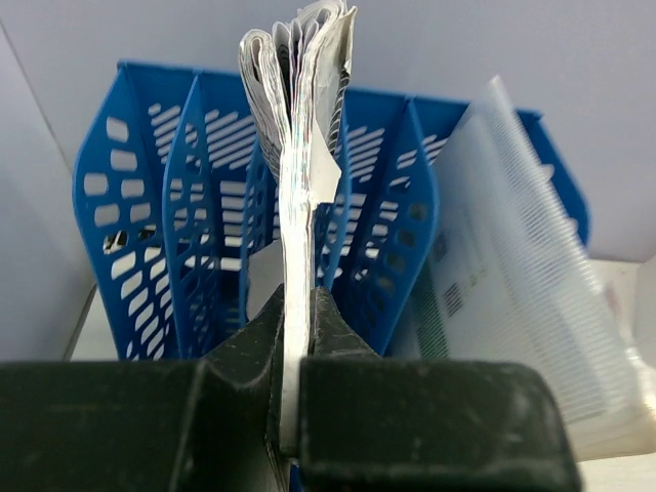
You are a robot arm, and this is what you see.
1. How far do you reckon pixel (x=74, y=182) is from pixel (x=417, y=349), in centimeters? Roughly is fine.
26 cm
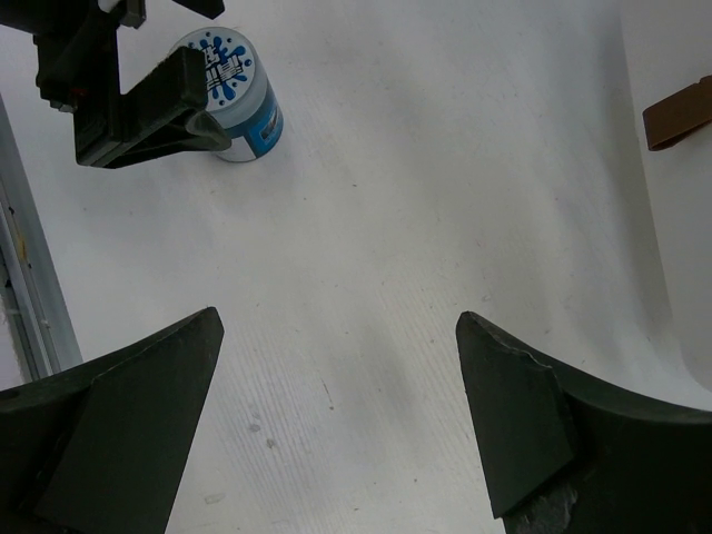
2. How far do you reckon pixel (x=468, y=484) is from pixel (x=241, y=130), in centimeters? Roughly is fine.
28 cm
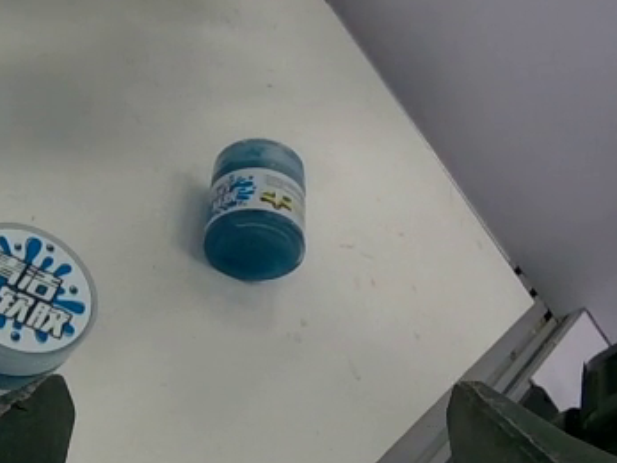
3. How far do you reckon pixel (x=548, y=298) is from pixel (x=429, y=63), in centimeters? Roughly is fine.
30 cm
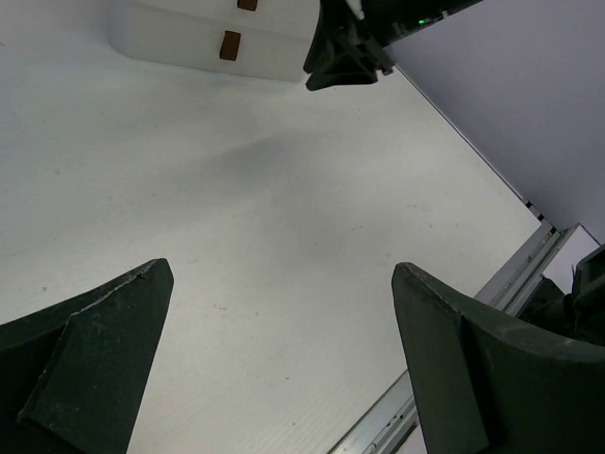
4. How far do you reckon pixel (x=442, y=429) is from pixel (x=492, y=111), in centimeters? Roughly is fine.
74 cm
